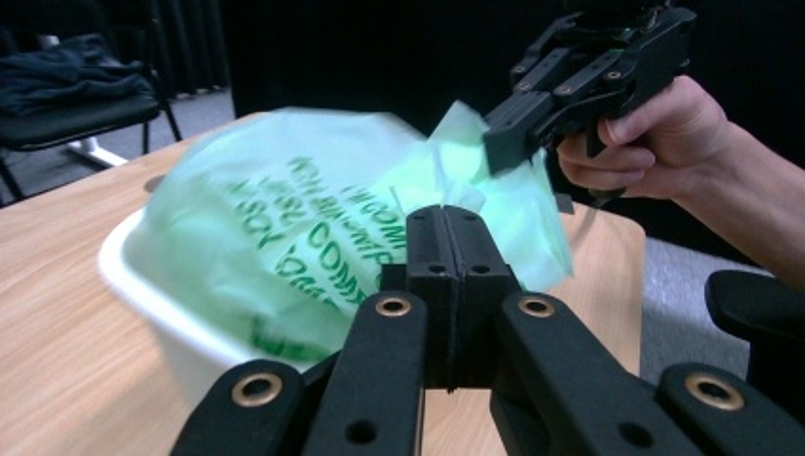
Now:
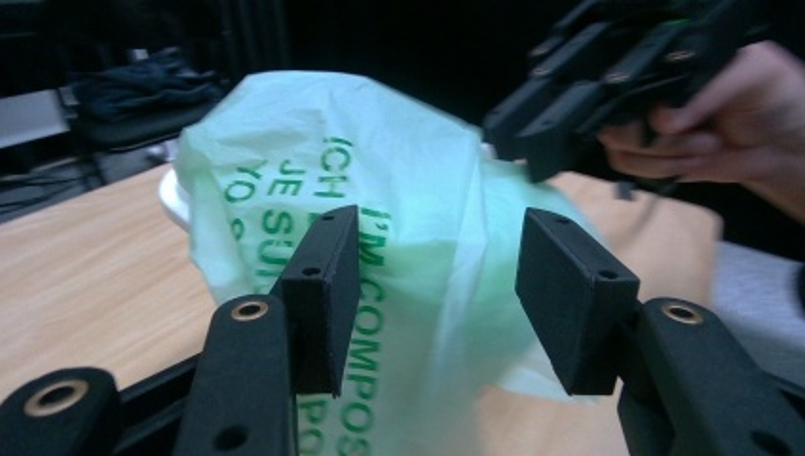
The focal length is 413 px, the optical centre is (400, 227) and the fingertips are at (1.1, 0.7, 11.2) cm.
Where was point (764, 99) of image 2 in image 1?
[688, 123]
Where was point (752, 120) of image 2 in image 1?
[680, 141]
